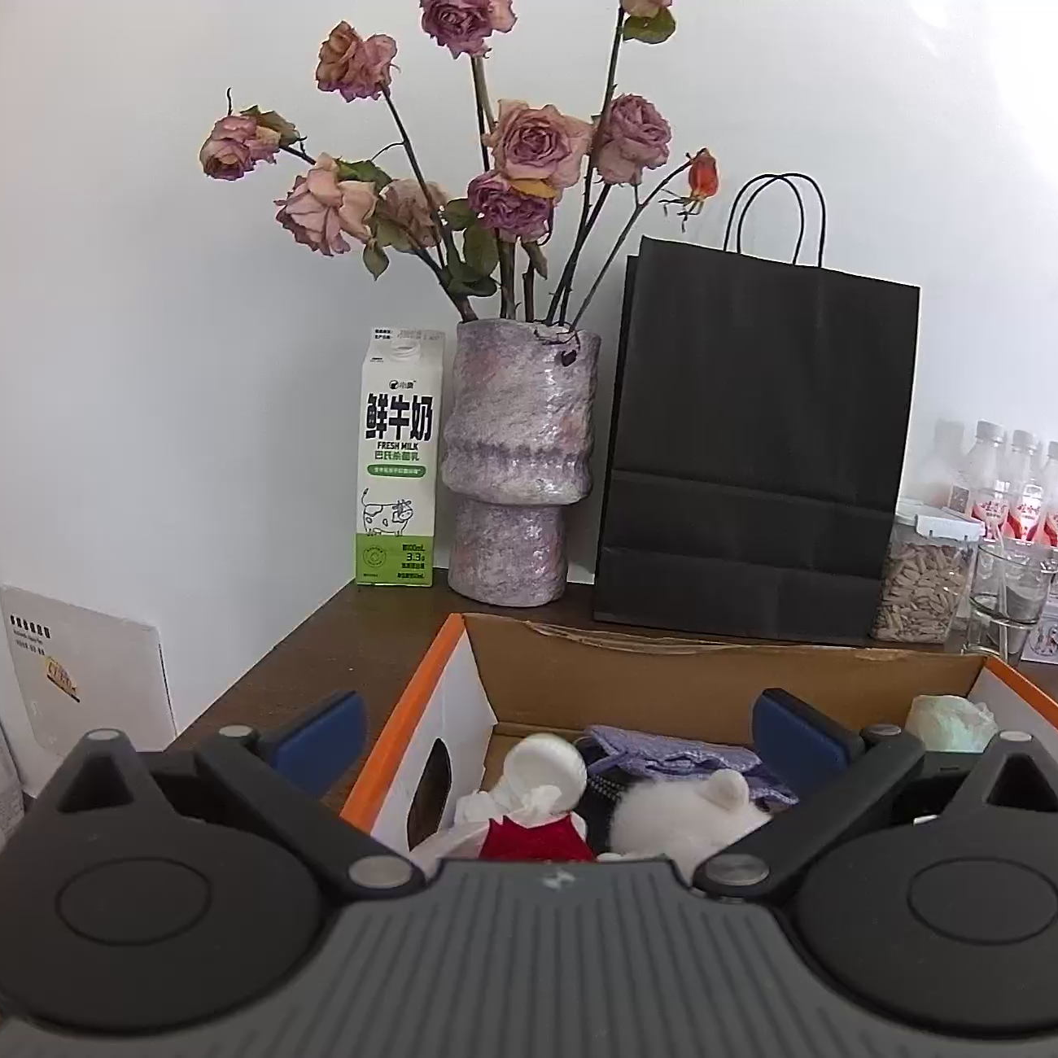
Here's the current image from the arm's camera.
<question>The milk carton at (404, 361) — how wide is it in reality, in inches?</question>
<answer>2.8</answer>
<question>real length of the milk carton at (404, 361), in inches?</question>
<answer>9.2</answer>
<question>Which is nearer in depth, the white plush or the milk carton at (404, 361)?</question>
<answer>white plush</answer>
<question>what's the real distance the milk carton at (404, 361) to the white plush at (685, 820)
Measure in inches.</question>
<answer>17.8</answer>
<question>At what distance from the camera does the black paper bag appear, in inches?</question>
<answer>18.8</answer>
